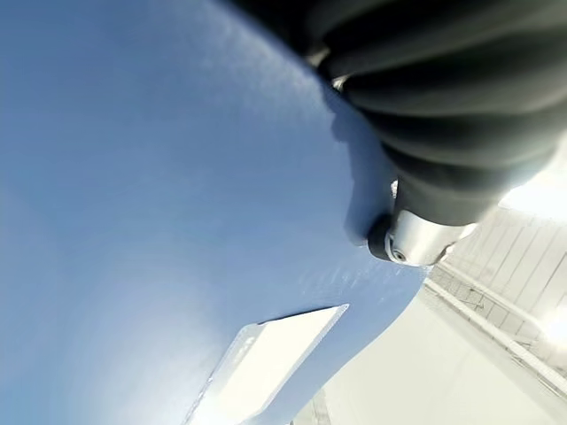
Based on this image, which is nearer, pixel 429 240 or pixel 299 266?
pixel 429 240

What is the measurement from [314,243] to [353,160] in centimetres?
3.4

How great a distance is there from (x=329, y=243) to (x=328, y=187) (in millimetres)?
26

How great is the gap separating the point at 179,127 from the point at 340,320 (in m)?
0.13

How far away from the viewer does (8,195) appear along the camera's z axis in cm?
5.5

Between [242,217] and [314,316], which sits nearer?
[242,217]

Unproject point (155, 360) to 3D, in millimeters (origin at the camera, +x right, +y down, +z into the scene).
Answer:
(-52, 51, 107)

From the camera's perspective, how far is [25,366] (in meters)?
0.08

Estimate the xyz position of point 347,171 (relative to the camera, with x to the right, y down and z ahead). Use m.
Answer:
(0.018, -0.018, 0.086)

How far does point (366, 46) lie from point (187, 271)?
0.08 meters

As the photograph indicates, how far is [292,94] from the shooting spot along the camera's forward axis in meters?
0.07

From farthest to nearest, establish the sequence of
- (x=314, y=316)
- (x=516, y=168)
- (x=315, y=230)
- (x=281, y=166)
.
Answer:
(x=314, y=316) > (x=315, y=230) > (x=281, y=166) > (x=516, y=168)

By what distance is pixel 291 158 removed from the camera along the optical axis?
0.250ft

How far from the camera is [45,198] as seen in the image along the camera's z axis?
59mm

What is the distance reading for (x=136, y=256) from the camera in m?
0.08

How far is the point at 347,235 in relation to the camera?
0.351ft

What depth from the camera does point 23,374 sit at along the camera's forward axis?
3.20 inches

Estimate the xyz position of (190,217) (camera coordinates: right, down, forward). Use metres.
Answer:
(-0.027, -0.003, 0.076)

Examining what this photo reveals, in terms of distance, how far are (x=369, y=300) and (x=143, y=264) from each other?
0.371 feet

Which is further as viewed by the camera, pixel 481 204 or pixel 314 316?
pixel 314 316

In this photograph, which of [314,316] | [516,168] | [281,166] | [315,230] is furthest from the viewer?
[314,316]

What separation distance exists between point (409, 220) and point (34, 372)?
0.396ft

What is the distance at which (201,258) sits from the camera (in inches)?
3.42
